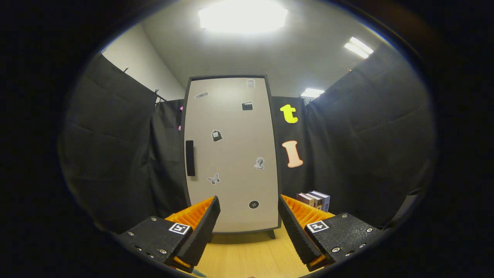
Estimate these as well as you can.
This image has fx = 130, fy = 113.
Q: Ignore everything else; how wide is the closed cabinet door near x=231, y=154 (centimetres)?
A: 33.4 cm
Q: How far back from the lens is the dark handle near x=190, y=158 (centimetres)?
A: 41.4 cm
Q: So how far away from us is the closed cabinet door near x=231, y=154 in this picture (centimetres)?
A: 45.1 cm
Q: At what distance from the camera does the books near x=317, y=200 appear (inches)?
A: 19.6 in
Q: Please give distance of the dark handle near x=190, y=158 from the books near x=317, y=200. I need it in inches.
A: 23.9 in
